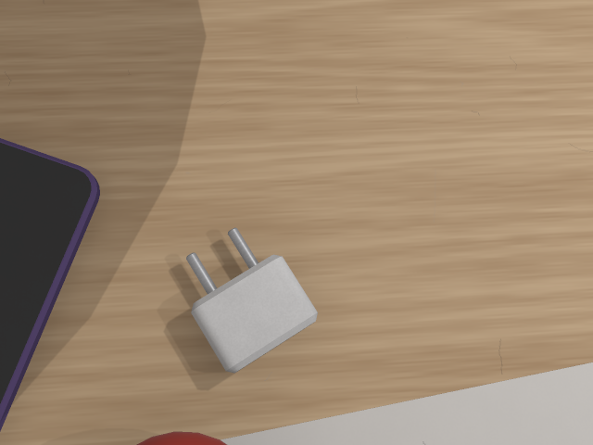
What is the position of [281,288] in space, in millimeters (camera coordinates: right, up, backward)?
(-6, -25, -251)

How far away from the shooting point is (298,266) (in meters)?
0.271

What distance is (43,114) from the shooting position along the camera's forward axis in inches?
10.97

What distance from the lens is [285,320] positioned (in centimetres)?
24.9

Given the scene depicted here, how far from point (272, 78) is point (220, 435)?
0.149 metres

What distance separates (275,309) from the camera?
0.819 ft

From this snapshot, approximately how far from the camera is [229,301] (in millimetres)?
249

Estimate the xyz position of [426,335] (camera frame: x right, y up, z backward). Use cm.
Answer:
(5.3, -4.6, -26.9)

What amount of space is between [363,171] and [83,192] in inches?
4.53

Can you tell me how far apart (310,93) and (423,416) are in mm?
142

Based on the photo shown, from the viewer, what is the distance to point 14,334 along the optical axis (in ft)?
0.822

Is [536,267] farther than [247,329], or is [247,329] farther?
[536,267]

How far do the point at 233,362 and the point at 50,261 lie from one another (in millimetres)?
82

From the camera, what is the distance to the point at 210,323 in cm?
24.7

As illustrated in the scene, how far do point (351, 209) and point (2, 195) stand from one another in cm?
14.0

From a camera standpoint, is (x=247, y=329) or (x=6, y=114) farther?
(x=6, y=114)

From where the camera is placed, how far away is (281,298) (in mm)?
251

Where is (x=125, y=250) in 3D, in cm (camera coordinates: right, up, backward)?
(-6.9, -1.1, -26.8)

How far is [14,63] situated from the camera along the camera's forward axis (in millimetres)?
283

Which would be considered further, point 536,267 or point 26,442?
point 536,267
